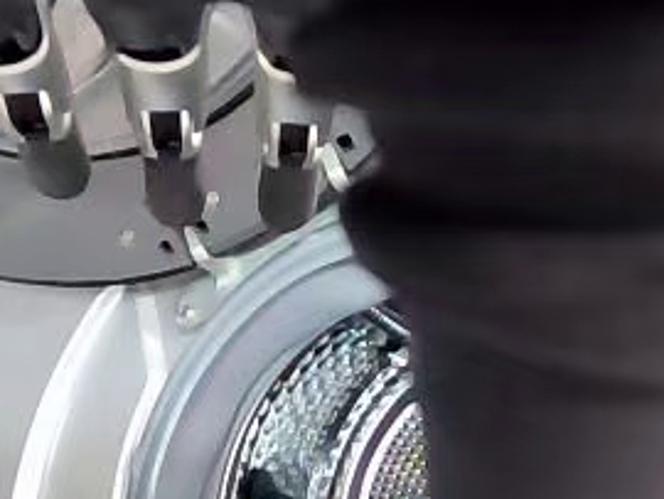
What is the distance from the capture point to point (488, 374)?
0.06m

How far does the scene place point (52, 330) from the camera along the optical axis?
0.46 metres

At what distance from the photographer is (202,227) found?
0.41m

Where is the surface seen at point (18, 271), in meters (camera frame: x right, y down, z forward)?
(-0.182, 0.013, 0.416)

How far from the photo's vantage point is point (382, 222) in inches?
2.46

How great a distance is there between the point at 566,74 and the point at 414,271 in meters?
0.02

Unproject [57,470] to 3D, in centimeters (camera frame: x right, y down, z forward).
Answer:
(-16.7, 13.4, 42.5)

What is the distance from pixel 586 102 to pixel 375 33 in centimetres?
1.6

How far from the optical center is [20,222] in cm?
39.7

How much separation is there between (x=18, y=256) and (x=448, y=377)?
1.297ft

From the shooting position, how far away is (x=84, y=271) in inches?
16.61

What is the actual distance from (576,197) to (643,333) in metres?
0.01

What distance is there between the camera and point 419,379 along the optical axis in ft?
0.22

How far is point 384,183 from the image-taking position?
0.205ft

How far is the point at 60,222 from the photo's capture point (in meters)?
0.40

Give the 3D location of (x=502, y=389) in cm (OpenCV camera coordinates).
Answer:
(1.3, 1.1, 6.0)
